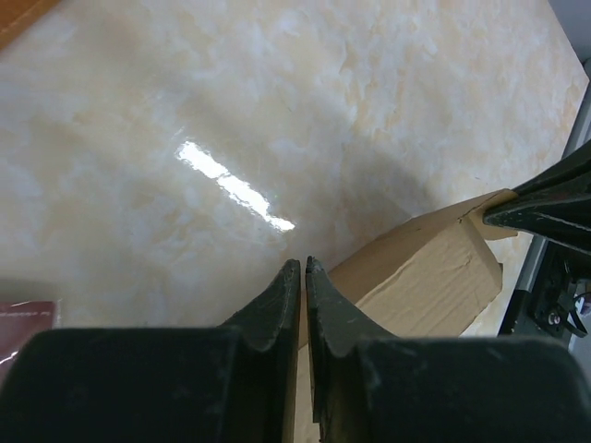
Pixel (101, 121) is how far from the camera (m)? Answer in JSON.
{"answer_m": 0.195}
Which is closer: pixel (482, 183), pixel (301, 120)? Answer in JSON.
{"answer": "pixel (301, 120)"}
Which sits in front relative to the camera, pixel (500, 252) or pixel (172, 169)? Answer in JSON.
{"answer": "pixel (172, 169)"}
Pixel (125, 295) — depth (m)? Answer in JSON.
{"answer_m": 0.201}
